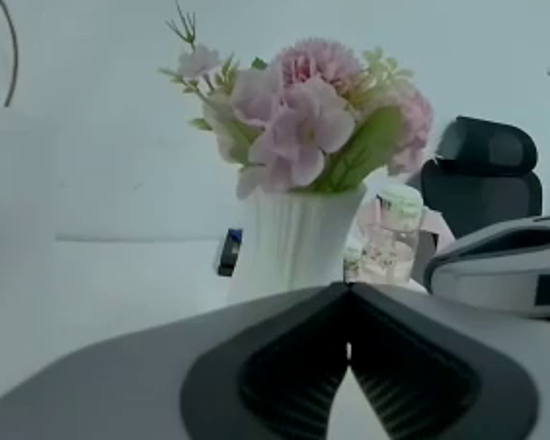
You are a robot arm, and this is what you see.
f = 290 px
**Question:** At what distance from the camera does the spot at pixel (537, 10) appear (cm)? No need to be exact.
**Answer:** 68 cm, roughly.

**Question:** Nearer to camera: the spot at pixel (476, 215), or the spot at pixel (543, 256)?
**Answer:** The spot at pixel (543, 256) is nearer.

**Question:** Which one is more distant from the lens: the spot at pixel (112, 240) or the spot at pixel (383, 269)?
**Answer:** The spot at pixel (112, 240), I'd say.

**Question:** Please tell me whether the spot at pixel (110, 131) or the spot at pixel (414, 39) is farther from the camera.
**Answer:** The spot at pixel (414, 39) is further away.

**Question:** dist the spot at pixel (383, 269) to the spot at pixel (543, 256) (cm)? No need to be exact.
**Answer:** The distance is about 31 cm.

